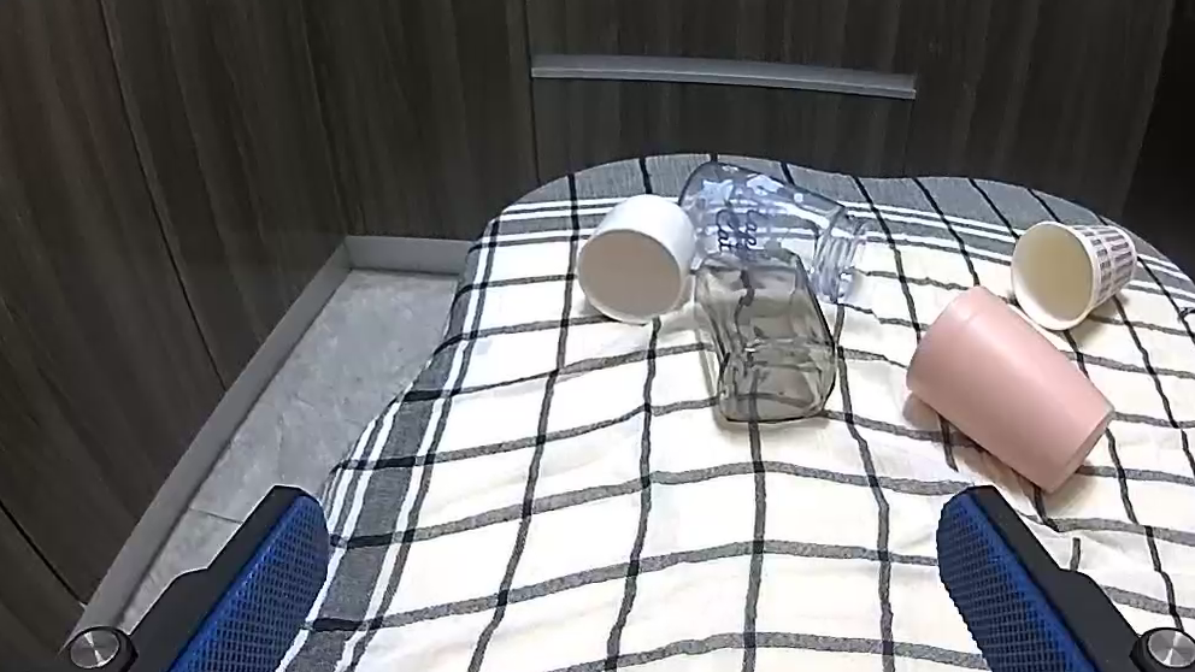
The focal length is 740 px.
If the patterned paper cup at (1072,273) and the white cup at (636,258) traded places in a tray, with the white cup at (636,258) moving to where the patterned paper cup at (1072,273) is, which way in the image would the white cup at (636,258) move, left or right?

right

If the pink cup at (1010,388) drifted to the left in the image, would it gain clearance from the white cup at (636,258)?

no

